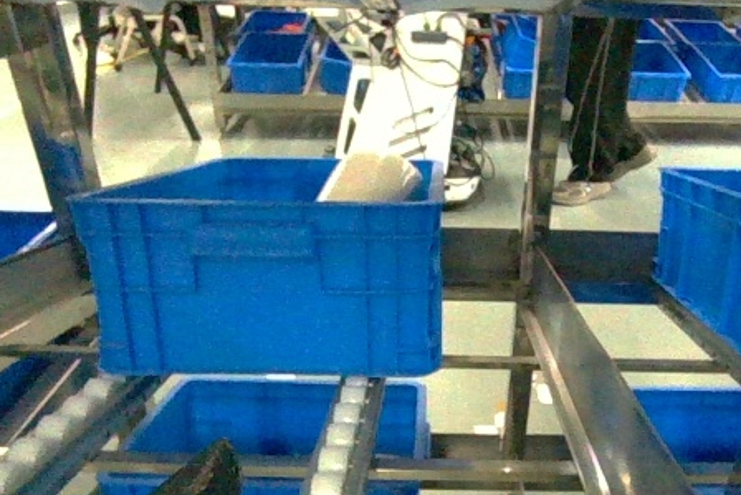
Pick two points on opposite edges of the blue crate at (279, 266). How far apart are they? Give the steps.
Actual span ≈ 30.8 cm
Edge pixels: (91, 265), (438, 267)
Span in the image = √((438 - 91)² + (267 - 265)²) = 347 px
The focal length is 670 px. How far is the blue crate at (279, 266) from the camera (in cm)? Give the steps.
Depth = focal length × actual span / span in the image = 670 × 30.8 / 347 = 59.5 cm
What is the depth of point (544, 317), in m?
0.852
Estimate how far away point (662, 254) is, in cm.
97.4
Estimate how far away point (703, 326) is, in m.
0.824
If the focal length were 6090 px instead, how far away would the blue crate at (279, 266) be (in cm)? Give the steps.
Depth = focal length × actual span / span in the image = 6090 × 30.8 / 347 = 540.6 cm
